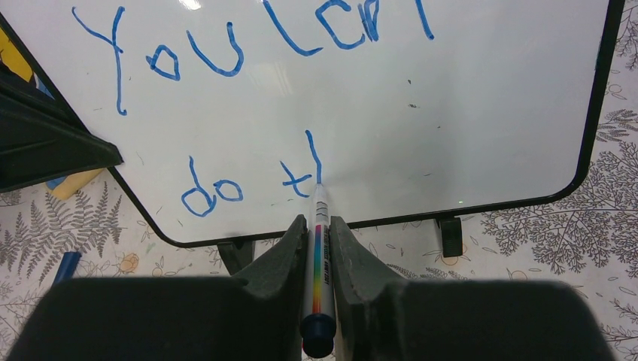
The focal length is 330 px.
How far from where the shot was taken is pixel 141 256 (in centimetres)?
29.2

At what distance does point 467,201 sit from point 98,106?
0.24 metres

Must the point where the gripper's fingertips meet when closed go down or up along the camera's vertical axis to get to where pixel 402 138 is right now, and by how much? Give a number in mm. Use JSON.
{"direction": "up", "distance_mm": 46}

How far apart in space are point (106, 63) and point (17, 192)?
27.7 cm

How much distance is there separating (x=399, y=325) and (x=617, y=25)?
0.636ft

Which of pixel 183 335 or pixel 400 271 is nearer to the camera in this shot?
pixel 183 335

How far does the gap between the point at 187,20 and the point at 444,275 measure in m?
0.23

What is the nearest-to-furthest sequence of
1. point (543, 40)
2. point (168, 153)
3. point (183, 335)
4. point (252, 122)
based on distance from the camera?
point (183, 335) < point (543, 40) < point (252, 122) < point (168, 153)

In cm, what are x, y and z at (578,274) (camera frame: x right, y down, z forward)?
(17.1, 6.0, 21.5)

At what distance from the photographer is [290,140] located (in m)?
0.20

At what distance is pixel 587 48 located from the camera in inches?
6.10

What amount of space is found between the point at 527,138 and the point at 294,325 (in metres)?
0.17

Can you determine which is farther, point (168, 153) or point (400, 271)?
point (400, 271)

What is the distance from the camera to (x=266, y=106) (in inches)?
7.49

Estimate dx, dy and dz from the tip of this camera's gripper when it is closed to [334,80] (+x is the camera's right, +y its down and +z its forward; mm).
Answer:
(7, -75, 28)

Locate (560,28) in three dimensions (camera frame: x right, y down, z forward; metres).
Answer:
(0.112, -0.074, 0.151)

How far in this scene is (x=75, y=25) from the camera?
17.3 cm

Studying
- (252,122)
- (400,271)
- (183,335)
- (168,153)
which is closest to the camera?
(183,335)

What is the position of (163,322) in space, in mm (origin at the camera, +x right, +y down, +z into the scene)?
(-15, 13, 31)

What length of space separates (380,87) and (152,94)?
5.29 inches

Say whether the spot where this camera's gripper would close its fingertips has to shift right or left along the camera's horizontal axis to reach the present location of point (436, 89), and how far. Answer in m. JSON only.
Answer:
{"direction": "right", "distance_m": 0.062}

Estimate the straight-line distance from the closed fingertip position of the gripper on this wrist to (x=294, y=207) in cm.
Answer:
8.4

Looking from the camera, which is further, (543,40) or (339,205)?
(339,205)

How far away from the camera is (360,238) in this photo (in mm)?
254

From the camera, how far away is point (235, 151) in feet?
0.69

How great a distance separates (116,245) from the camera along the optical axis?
11.85 inches

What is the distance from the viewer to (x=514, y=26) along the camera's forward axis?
15.3 centimetres
